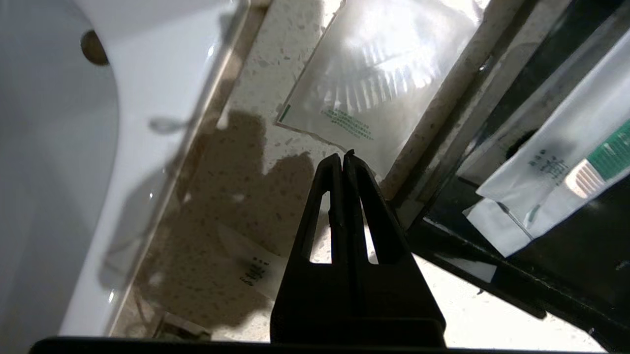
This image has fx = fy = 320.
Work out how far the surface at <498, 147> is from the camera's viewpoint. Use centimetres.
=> approx. 17.0 cm
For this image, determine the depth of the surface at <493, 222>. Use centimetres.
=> approx. 18.6 cm
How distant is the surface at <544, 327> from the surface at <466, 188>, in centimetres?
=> approx. 11.8 cm
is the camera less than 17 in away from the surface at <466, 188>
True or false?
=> true
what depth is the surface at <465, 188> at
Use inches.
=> approx. 7.2 in
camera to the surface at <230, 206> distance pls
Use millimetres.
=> approx. 200 mm
